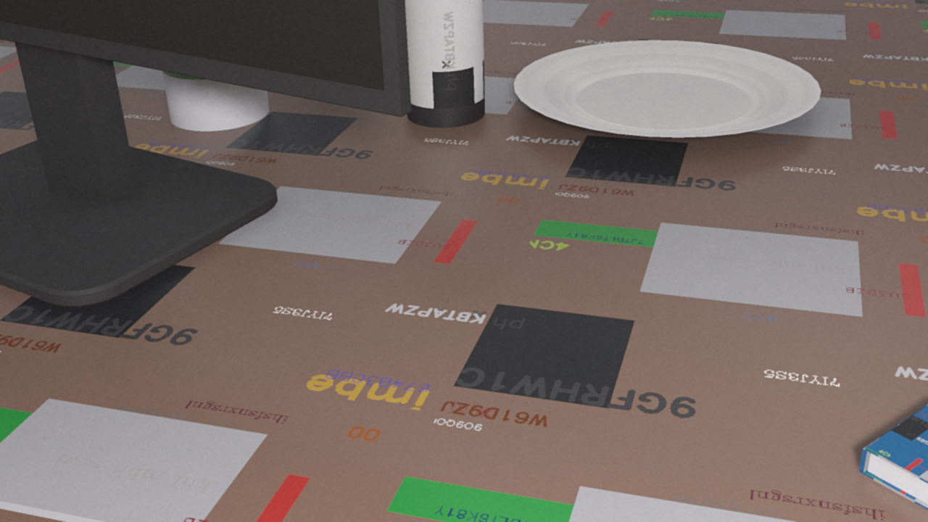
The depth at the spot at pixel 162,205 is 65.6 cm.
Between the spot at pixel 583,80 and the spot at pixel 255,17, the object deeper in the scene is the spot at pixel 583,80.
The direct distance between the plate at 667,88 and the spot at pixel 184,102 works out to 37.1 cm.
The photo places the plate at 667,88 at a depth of 83.8 cm.
